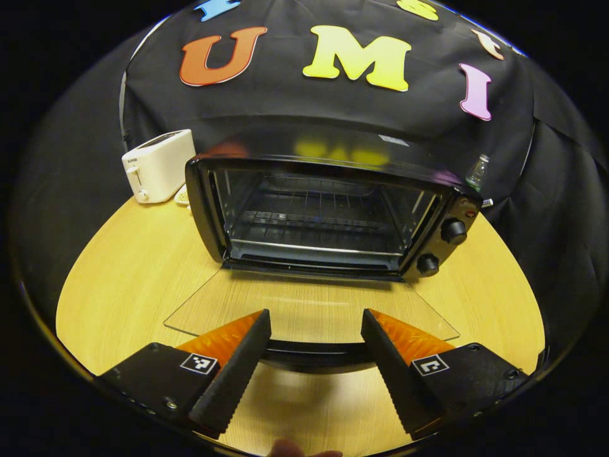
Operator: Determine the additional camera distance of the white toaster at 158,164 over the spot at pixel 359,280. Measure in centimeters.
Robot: Behind the spot at pixel 359,280, at a greater camera distance, sits the white toaster at 158,164, by 7.8 cm.
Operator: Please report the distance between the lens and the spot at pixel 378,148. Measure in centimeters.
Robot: The range from the camera to the spot at pixel 378,148 is 21.3 cm.
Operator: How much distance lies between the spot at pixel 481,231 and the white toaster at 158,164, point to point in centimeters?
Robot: The segment joining the spot at pixel 481,231 and the white toaster at 158,164 has a length of 77.9 cm.
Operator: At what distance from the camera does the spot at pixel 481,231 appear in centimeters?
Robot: The distance between the camera and the spot at pixel 481,231 comes out to 36.1 cm.
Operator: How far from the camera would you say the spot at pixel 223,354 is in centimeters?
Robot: The camera sees the spot at pixel 223,354 at a depth of 8.1 cm.
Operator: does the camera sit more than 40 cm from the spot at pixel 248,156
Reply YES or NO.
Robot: NO
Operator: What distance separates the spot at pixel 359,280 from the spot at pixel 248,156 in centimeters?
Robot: The actual distance between the spot at pixel 359,280 and the spot at pixel 248,156 is close to 22.2 cm.
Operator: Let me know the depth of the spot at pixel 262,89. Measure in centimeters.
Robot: Seen from the camera, the spot at pixel 262,89 lies at a depth of 46.3 cm.
